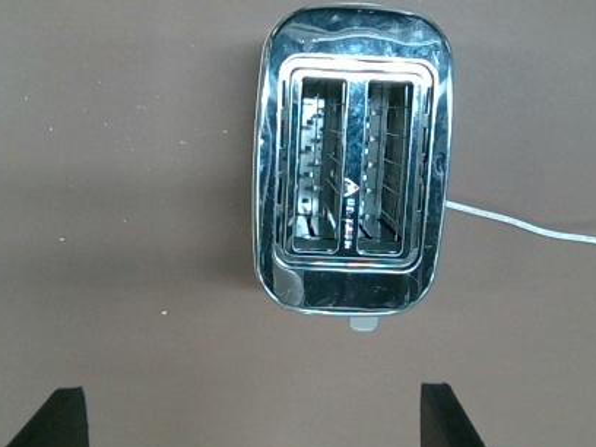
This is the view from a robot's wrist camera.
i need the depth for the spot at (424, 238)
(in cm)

roughly 46.3 cm

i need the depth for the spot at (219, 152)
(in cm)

roughly 61.9 cm

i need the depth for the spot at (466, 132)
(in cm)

roughly 62.1 cm

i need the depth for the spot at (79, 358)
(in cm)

roughly 66.3 cm

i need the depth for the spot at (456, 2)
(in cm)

roughly 59.3 cm

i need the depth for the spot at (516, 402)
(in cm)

roughly 68.6 cm

